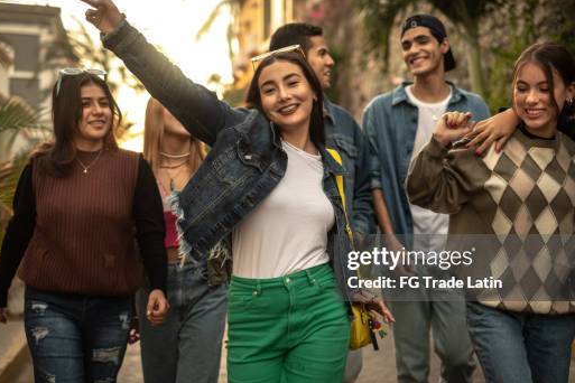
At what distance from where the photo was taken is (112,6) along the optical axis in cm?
322

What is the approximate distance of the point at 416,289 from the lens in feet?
16.1

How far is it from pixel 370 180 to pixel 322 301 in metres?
1.71

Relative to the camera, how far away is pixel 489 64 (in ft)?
49.2

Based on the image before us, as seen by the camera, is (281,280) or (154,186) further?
(154,186)

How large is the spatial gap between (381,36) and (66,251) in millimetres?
7758

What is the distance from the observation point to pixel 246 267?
351cm

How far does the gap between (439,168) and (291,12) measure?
2902 cm

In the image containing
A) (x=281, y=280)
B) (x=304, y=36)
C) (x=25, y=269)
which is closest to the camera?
(x=281, y=280)

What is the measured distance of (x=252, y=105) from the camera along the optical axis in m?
3.70

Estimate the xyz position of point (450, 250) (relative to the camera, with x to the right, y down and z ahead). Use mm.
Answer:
(720, 261, 4114)

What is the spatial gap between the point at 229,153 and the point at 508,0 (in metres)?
8.15

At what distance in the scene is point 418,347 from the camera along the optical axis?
489cm

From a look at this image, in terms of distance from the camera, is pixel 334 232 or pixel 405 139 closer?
pixel 334 232

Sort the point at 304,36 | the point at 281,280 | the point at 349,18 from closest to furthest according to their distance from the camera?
the point at 281,280
the point at 304,36
the point at 349,18

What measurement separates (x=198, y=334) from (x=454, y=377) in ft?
4.49

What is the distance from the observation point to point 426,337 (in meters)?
4.92

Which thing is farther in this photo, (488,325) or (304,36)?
(304,36)

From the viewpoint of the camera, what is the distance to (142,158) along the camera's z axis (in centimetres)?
440

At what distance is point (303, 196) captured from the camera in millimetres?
3539

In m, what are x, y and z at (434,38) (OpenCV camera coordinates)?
(0.83, -0.87, 5.26)

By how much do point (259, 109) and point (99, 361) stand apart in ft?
4.45

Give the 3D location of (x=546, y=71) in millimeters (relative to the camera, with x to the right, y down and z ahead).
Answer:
(1044, -486, 3748)
